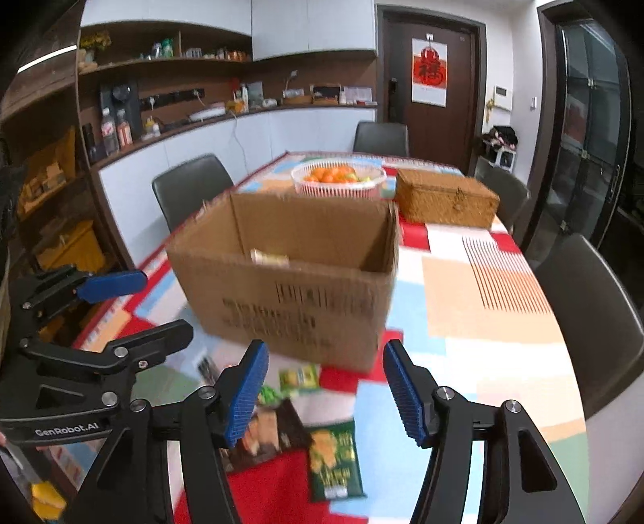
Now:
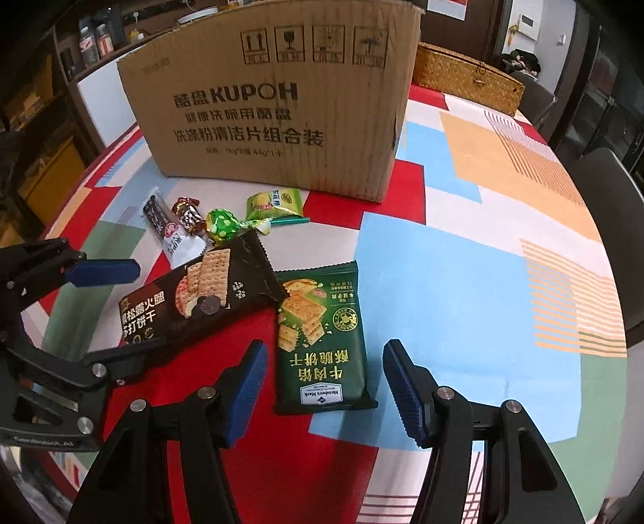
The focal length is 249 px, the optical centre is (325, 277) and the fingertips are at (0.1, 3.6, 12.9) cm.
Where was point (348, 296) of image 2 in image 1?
[349, 439]
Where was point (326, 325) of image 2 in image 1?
[337, 457]
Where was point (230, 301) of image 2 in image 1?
[280, 446]
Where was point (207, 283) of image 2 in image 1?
[264, 434]
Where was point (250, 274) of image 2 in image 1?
[290, 429]
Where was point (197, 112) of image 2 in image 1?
[241, 314]
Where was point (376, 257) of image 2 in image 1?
[367, 412]
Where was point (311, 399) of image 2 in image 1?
[330, 494]
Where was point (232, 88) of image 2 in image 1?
[269, 309]
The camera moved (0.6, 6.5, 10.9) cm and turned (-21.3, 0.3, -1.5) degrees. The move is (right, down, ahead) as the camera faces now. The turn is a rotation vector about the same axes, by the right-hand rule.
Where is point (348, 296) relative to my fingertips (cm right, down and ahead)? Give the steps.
Same point in image 1: (349, 439)
Lens distortion: too large to triangulate
Estimated depth ≈ 14.0 cm
Right of the camera = (x - centre x) * depth / focal length = (348 - 325) * 14.0 / 249 = 1.3 cm
Down from the camera = (y - centre y) * depth / focal length = (296 - 277) * 14.0 / 249 = 1.1 cm
Offset = (right, down, depth) - fingertips = (1.3, 1.1, 14.0) - (0.1, 3.6, 12.9) = (1.2, -2.5, 1.1) cm
Is that point where the fingertips would close? no
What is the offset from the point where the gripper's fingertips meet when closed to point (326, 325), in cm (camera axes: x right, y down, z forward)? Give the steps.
Same point in image 1: (337, 457)
Lens distortion: too large to triangulate
Estimated depth ≈ 13.1 cm
Right of the camera = (x - centre x) * depth / focal length = (326 - 325) * 13.1 / 249 = 0.1 cm
Down from the camera = (y - centre y) * depth / focal length = (325 - 277) * 13.1 / 249 = 2.5 cm
Offset = (right, down, depth) - fingertips = (0.1, 2.5, 13.1) - (0.1, 3.6, 12.9) = (0.0, -1.1, 0.2) cm
Is that point where the fingertips would close? maybe
